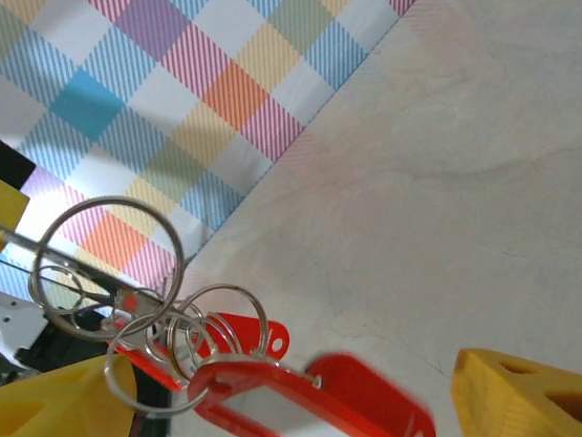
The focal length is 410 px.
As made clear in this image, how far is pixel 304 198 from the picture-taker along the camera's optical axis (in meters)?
0.529

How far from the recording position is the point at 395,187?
0.385m

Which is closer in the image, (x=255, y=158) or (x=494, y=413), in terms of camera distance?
(x=494, y=413)

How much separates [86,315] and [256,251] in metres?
0.213

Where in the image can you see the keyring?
[110,251]

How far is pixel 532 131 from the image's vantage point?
0.295m

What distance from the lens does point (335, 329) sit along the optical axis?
1.068ft

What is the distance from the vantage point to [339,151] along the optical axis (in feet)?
1.764

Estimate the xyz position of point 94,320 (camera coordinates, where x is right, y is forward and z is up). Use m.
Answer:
(-0.221, 0.459, -0.115)

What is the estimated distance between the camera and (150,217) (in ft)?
2.504

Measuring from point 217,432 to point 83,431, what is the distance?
0.322 meters

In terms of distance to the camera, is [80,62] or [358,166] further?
[80,62]

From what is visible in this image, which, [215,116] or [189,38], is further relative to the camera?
[215,116]

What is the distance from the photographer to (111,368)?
0.084 meters

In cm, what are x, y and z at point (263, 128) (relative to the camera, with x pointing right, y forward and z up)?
(-5.0, 75.6, 16.4)

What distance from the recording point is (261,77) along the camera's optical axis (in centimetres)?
72.6
